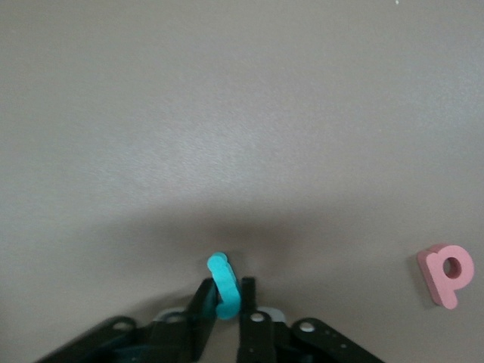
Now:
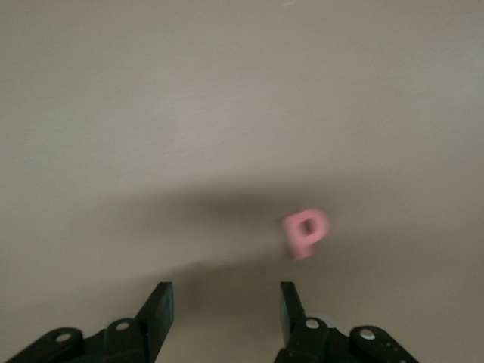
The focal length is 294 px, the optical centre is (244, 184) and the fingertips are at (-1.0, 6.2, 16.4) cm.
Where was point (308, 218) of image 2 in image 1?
[450, 256]
